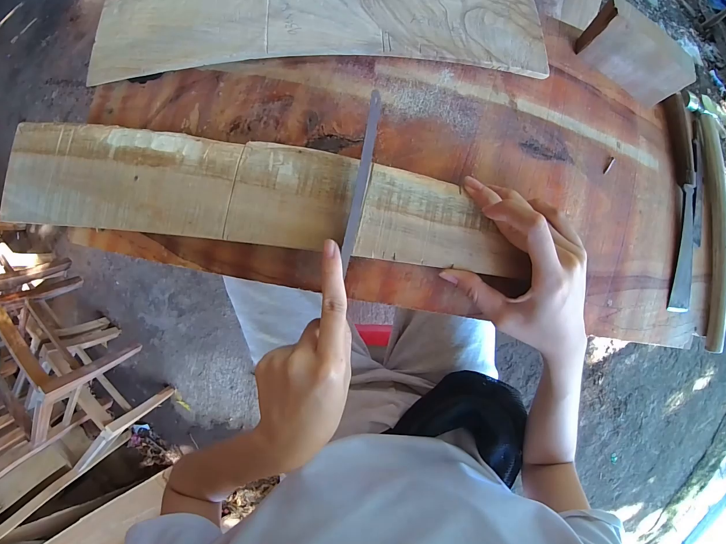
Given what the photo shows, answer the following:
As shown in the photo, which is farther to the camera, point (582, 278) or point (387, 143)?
point (387, 143)

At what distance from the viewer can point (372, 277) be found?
0.945 feet

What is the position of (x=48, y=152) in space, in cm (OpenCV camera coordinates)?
(-33.7, -13.5, 25.7)

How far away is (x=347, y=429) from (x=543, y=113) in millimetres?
414

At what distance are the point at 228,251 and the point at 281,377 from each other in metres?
0.124

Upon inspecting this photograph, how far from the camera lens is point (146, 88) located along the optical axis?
0.278 metres

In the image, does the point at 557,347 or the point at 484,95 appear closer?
the point at 557,347

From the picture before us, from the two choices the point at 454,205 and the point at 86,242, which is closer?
the point at 454,205

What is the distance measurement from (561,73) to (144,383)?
1.545 metres

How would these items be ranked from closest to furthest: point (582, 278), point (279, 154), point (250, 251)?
point (582, 278) → point (279, 154) → point (250, 251)

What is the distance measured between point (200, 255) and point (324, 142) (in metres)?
0.146

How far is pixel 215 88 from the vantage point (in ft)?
0.912

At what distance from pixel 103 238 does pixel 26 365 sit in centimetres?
67.0

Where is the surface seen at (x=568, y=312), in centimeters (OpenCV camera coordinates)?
(15.1, 2.9, 22.7)

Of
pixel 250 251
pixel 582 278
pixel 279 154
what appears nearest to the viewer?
pixel 582 278

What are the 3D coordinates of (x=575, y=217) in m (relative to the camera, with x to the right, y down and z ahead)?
(0.200, -0.049, 0.285)

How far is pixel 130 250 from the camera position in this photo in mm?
288

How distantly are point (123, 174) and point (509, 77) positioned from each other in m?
0.371

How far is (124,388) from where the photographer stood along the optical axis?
3.836 feet

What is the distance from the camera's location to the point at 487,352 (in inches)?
19.70

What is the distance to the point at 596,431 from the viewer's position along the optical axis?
1.119m

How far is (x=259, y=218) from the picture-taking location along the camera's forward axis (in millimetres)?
264

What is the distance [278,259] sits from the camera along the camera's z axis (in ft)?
0.943
